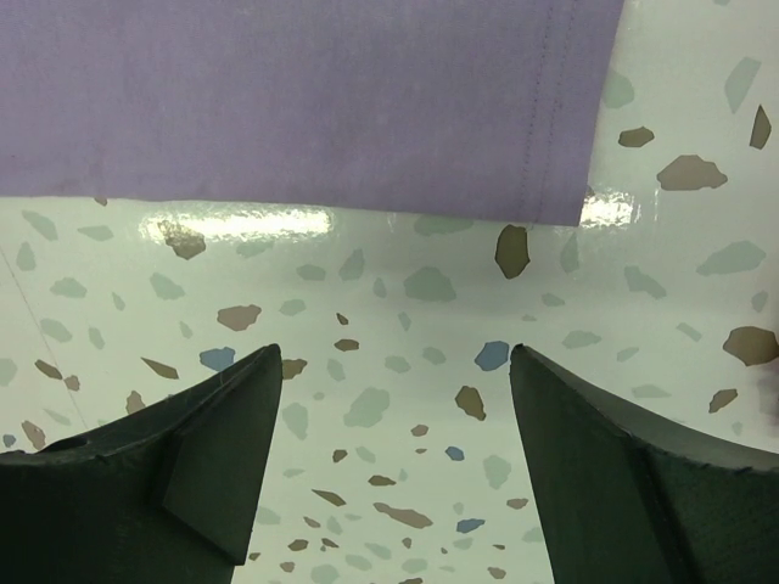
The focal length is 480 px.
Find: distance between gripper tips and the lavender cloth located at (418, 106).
81 millimeters away.
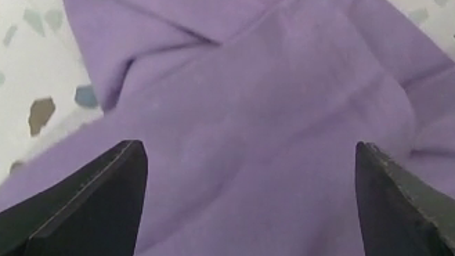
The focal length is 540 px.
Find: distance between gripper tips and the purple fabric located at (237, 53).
80 millimeters away.
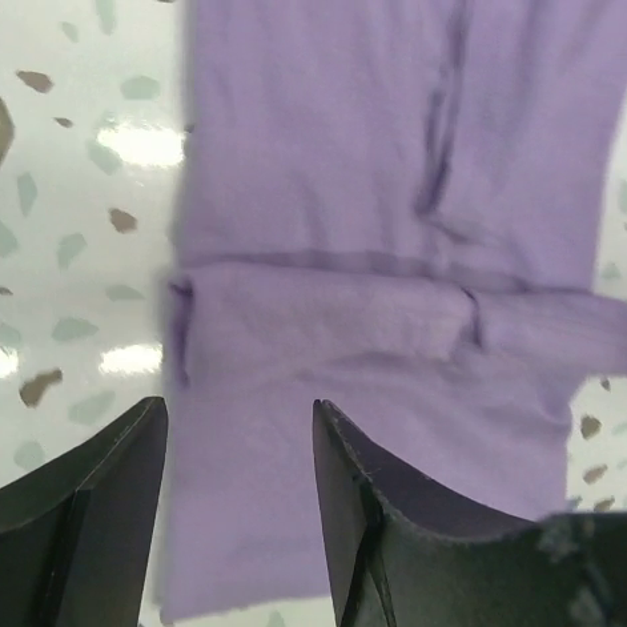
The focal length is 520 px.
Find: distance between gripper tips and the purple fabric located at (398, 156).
148 millimeters away.
